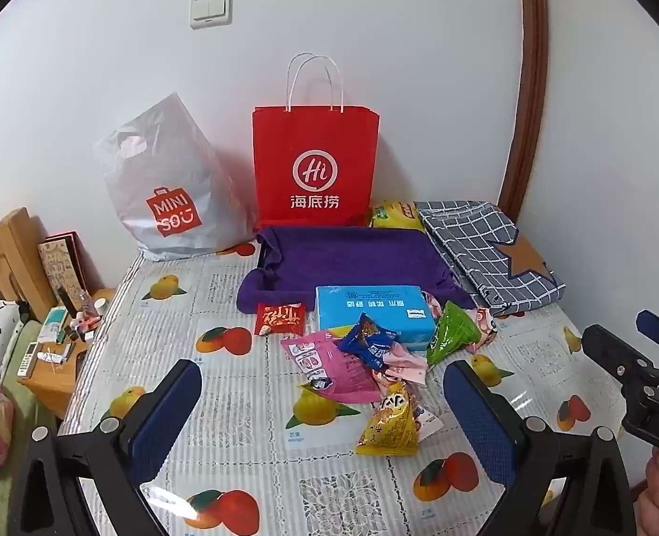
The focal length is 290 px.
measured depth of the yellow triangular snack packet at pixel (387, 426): 25.8 centimetres
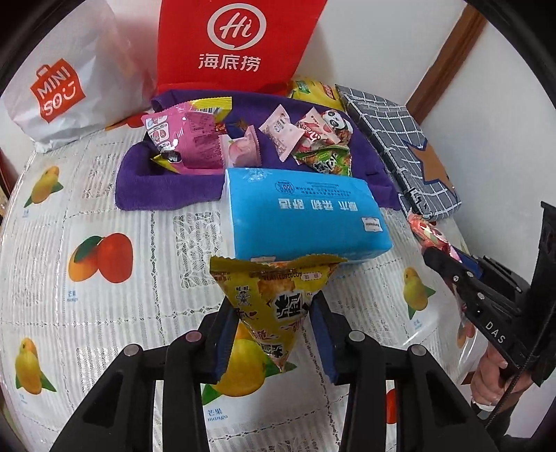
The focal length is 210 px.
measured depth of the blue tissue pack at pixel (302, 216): 16.6 centimetres
